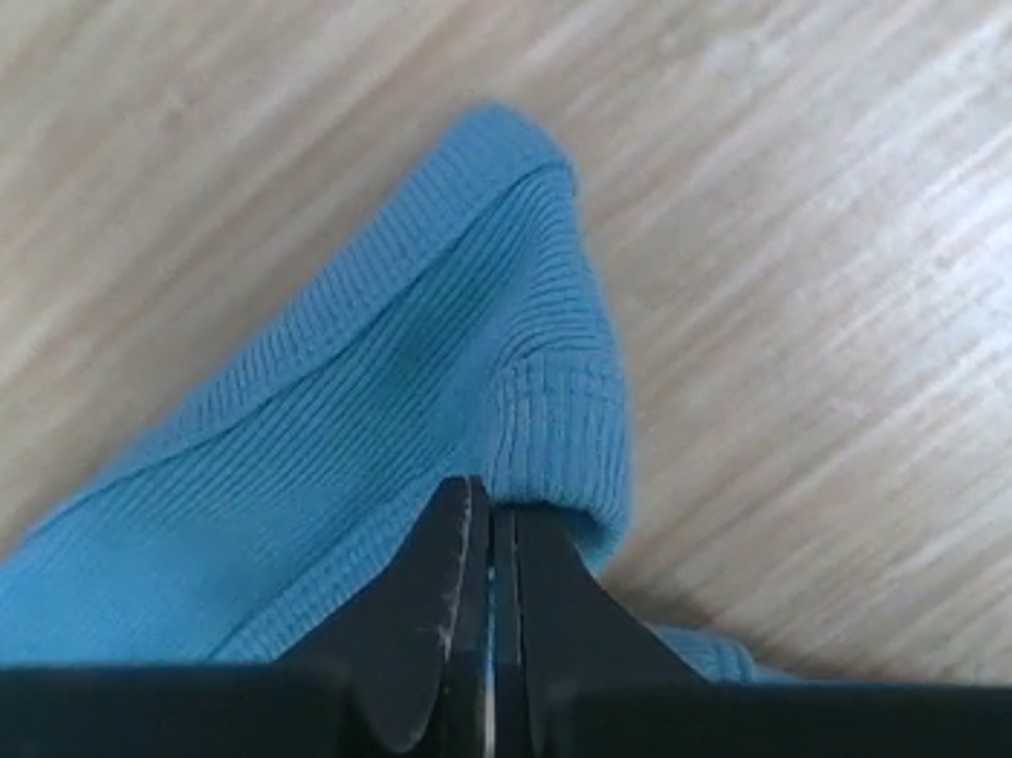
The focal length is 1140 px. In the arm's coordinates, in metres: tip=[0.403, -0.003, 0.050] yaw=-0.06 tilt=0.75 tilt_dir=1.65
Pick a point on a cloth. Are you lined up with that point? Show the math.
Cloth: pixel (446, 351)
Going straight down, the gripper lands at: (492, 517)
Offset right in the image ≈ -0.012 m
Offset up in the image ≈ 0.018 m
Image right, in the arm's axes = (cos(yaw), sin(yaw)) = (cos(-0.06), sin(-0.06)) = (0.998, -0.060)
Image up, in the arm's axes = (-sin(yaw), cos(yaw)) = (0.060, 0.998)
Move = offset right · image right + offset up · image up = -0.012 · (0.998, -0.060) + 0.018 · (0.060, 0.998) = (-0.011, 0.019) m
Goal = tip + move = (0.403, -0.003) + (-0.011, 0.019) = (0.392, 0.016) m
Length of the move = √((-0.011)² + 0.019²) = 0.022 m
Lined up (within 0.02 m)? 0.022 ≥ 0.02, so no
